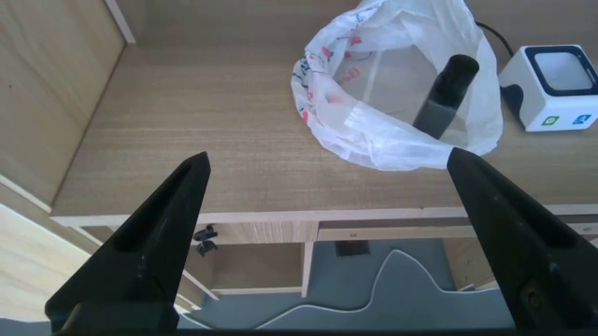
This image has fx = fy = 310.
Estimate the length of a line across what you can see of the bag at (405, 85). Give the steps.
Real size ≈ 26.2 cm
Endpoints: (291, 85), (498, 85)
Apparent size = 498 - 291 = 207 px
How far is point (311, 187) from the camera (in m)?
0.382
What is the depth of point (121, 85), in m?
0.467
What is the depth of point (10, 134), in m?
0.308
